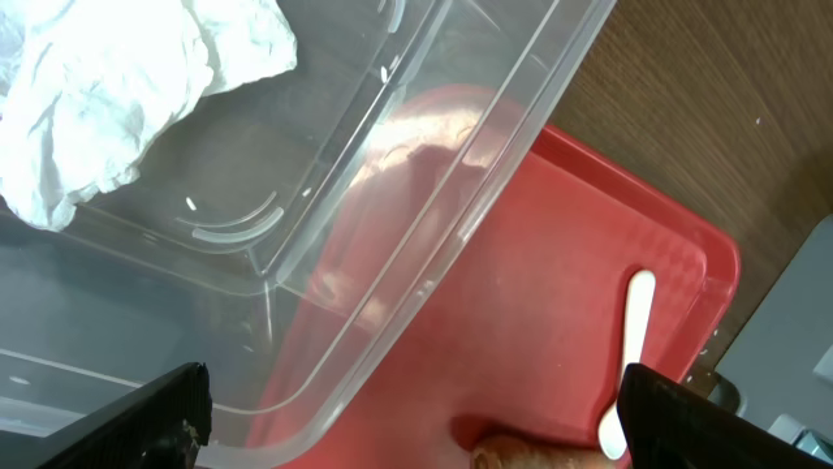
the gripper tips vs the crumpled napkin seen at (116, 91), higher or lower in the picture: lower
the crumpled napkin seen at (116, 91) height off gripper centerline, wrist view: 2.2 inches up
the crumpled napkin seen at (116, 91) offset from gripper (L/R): 3.7 inches left
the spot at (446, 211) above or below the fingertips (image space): above
